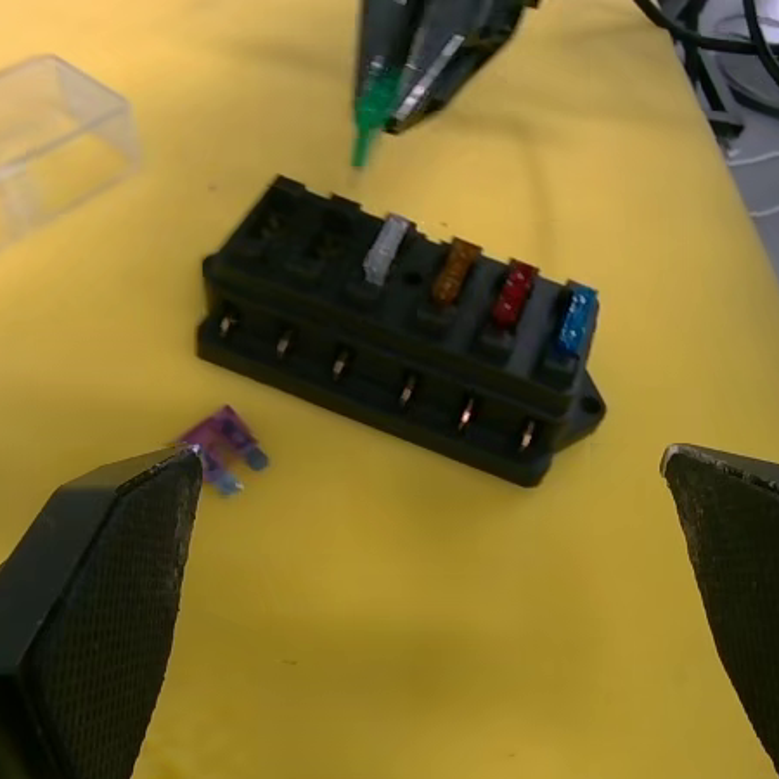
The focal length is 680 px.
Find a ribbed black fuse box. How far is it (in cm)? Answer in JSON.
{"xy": [440, 345], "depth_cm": 15.8}
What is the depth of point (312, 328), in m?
0.167
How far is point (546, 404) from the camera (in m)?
0.156
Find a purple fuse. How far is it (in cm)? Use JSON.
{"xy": [220, 437], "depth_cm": 16.8}
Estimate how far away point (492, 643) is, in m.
0.146
